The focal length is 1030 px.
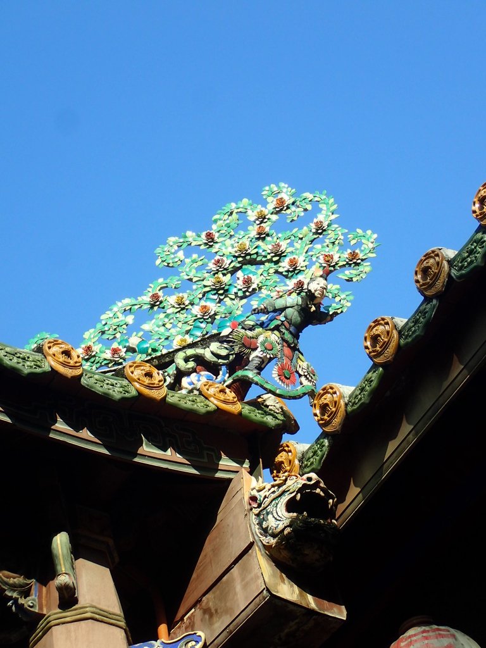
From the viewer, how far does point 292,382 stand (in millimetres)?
7949

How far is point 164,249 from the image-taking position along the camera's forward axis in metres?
9.34

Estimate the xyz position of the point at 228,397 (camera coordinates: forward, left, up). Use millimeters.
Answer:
(6723, 97, -480)

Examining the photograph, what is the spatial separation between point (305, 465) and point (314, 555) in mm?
584

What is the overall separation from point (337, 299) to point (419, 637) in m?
4.04

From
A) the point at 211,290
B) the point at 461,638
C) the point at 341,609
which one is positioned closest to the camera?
the point at 461,638

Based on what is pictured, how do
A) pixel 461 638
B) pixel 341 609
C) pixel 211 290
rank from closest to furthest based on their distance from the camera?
pixel 461 638 < pixel 341 609 < pixel 211 290

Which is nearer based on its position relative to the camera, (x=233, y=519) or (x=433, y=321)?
(x=433, y=321)

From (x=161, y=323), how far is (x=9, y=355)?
2841 millimetres

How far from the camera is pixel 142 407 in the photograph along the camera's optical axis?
646 centimetres

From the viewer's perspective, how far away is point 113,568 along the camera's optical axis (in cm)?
671

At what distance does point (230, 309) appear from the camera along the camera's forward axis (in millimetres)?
8617

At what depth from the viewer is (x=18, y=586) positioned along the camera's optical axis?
19.9ft

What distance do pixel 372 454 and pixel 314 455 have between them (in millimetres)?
433

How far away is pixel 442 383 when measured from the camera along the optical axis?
558 cm

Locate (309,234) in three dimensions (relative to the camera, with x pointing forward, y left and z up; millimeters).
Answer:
(9164, -593, 796)

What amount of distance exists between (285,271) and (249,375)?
160cm

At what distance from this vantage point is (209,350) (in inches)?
323

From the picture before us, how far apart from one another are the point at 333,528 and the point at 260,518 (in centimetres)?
51

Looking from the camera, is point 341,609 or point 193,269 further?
point 193,269

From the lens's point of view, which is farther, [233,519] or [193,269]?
[193,269]

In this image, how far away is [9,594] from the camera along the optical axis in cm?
601

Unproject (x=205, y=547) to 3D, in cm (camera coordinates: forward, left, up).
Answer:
(670, 24, -145)
